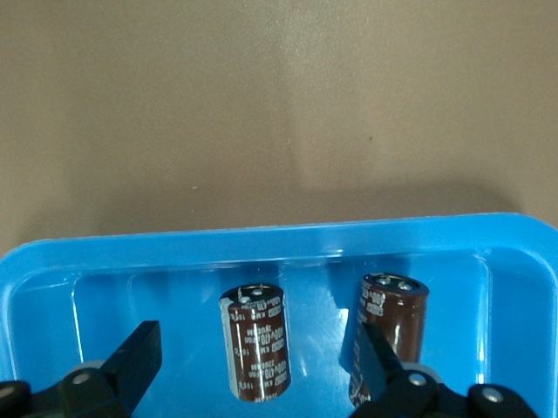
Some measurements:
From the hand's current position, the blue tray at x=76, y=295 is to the left.
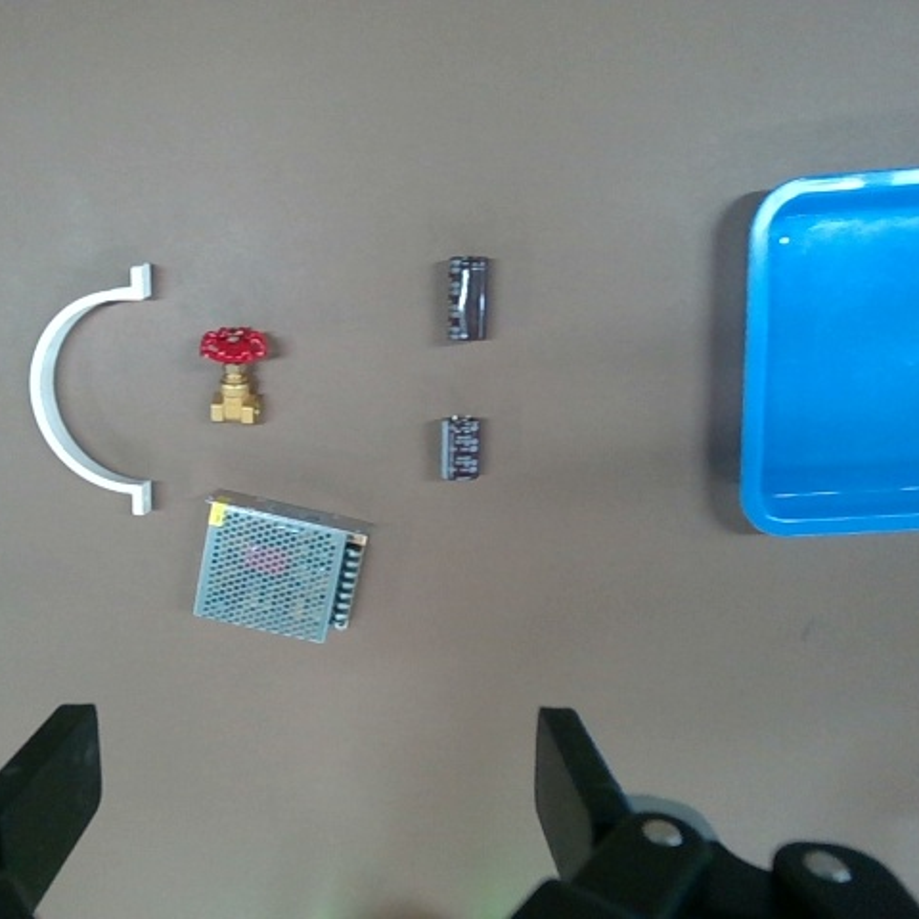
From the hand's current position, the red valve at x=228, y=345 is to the left.
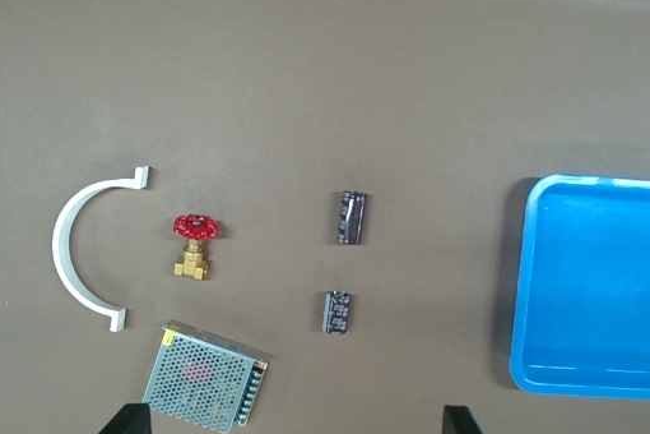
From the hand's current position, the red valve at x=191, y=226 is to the left.
